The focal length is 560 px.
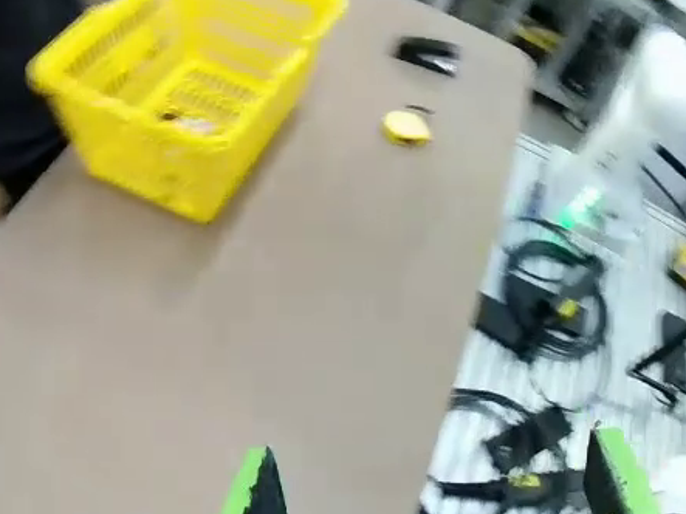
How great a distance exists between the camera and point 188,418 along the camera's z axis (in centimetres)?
56.2

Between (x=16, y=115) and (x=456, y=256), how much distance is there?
66.7 centimetres

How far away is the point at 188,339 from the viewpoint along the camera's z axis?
0.61 m

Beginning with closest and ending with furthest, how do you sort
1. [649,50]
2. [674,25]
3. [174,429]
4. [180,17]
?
1. [174,429]
2. [180,17]
3. [649,50]
4. [674,25]

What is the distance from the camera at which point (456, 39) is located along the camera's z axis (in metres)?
1.06

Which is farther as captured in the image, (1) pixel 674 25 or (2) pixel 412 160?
(1) pixel 674 25

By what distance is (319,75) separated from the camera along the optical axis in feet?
2.96

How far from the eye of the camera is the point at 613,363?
89.3 cm

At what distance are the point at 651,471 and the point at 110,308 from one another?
85.5 cm

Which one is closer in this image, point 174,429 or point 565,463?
point 174,429

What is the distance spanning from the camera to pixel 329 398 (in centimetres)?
60.9

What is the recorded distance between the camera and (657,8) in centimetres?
193.5

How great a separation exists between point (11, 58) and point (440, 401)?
723 mm

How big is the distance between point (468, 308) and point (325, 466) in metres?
0.28

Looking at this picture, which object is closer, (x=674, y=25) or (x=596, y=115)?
(x=674, y=25)

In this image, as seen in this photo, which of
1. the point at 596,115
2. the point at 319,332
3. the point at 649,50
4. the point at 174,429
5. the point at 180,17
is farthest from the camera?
the point at 596,115

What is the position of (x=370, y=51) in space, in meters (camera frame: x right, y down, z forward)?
(0.045, -0.372, 0.972)

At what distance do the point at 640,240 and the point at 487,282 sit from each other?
423 mm

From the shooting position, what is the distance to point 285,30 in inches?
30.03

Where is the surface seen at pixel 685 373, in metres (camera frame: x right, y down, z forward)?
(0.634, 0.217, 0.893)

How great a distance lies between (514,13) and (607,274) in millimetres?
1706

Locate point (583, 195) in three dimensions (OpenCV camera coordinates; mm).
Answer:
(466, -123, 1023)

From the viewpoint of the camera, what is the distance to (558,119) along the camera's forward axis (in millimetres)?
2510
